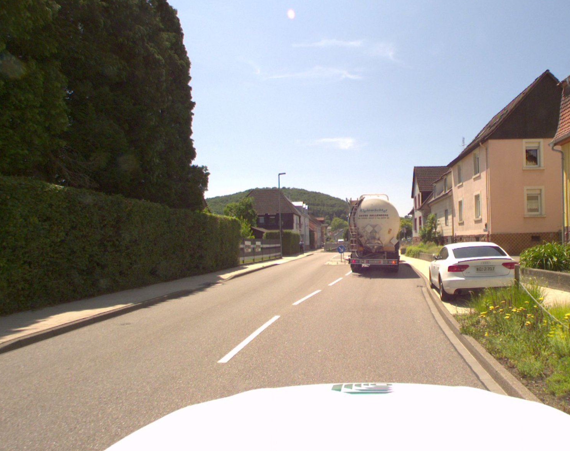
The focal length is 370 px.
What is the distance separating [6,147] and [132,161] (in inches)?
176

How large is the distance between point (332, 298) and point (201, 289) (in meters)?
4.90

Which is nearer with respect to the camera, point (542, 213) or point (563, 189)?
point (563, 189)

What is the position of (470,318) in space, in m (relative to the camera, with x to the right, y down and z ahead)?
(3.21, 1.59, 5.92)

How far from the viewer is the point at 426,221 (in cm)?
4130

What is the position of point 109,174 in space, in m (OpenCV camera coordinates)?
(-5.26, -1.52, 13.07)

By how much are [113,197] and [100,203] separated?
24.3 inches

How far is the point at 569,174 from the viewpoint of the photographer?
1241 cm

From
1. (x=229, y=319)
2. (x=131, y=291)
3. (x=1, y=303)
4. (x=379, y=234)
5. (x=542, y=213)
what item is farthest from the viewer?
(x=542, y=213)

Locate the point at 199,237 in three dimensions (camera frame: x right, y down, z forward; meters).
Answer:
(-3.67, 0.56, 18.18)

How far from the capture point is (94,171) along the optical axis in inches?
495

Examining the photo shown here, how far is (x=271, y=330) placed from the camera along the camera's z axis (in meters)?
6.80

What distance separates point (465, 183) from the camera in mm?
25424

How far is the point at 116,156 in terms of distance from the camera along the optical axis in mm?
13302

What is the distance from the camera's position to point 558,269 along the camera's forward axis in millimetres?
10465

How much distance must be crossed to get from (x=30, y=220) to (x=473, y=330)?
29.9 feet

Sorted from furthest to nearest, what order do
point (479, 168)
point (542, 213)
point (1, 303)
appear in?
point (479, 168), point (542, 213), point (1, 303)

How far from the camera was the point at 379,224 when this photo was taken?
16715 mm

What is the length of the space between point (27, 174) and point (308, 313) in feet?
27.4

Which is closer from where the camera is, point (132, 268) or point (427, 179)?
point (132, 268)

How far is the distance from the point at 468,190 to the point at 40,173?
77.3 feet

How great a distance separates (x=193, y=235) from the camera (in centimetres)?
1710

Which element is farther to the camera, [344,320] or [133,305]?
[133,305]
